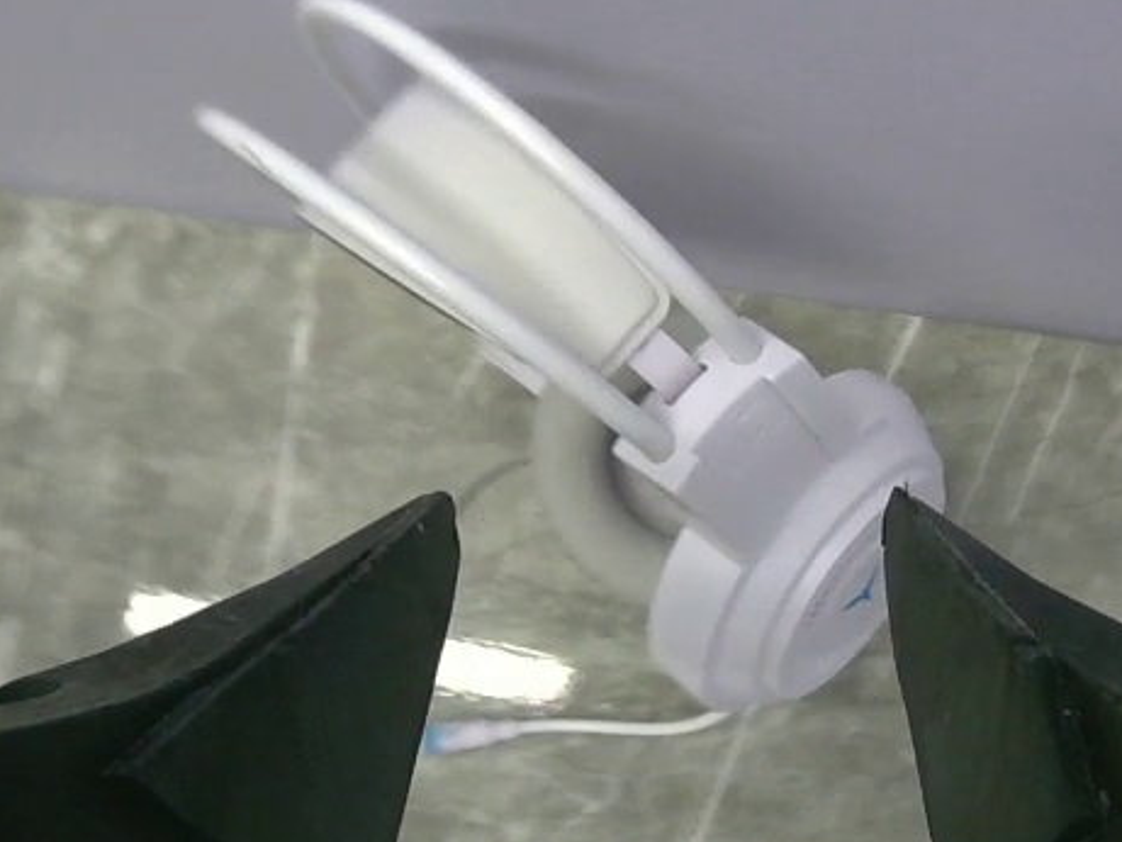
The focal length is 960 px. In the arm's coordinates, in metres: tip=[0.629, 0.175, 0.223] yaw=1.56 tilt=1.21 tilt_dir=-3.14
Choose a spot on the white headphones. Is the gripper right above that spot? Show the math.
White headphones: at (731, 512)
Going straight down, the gripper lands at: (694, 586)
Offset right in the picture ≈ 0.009 m
Offset up in the picture ≈ 0.013 m
Picture right, in the arm's axes = (cos(yaw), sin(yaw)) = (cos(1.56), sin(1.56)) = (0.011, 1.000)
Picture up, in the arm's axes = (-sin(yaw), cos(yaw)) = (-1.000, 0.011)
Move = offset right × picture right + offset up × picture up = 0.009 × (0.011, 1.000) + 0.013 × (-1.000, 0.011) = (-0.013, 0.009) m
New position = tip + move = (0.629, 0.175) + (-0.013, 0.009) = (0.616, 0.184) m
Distance to move = √((-0.013)² + 0.009²) = 0.016 m
Lined up (within 0.02 m)? 0.016 < 0.02, so yes
